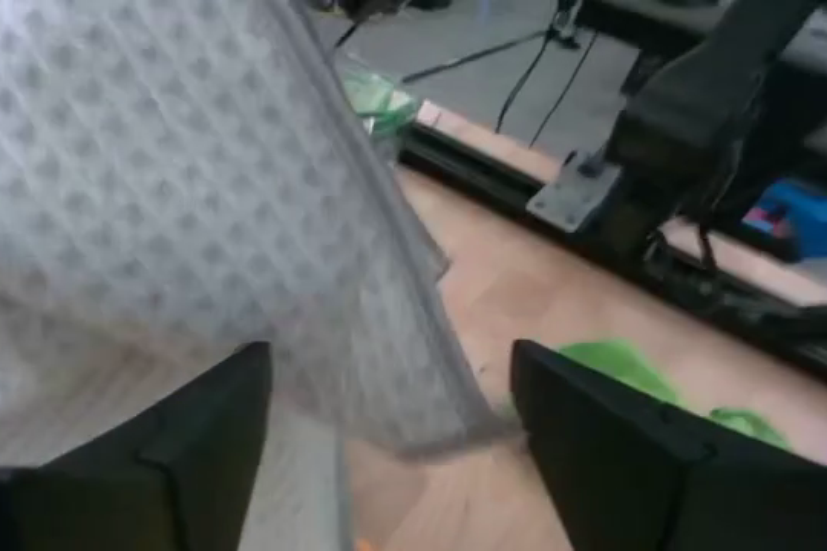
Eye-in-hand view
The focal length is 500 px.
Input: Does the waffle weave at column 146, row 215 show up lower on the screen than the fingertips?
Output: No.
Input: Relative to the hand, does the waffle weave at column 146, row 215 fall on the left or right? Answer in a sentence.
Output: The waffle weave at column 146, row 215 lies to the gripper's left.
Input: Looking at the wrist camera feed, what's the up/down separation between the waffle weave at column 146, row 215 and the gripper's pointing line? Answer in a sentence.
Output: In the wrist view, the vertical jog that puts the tool tip in line with the waffle weave at column 146, row 215 is 33 mm up.
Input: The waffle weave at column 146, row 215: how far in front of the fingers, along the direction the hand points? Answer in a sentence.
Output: The approach-axis offset between the TCP and the waffle weave at column 146, row 215 is 6 mm.
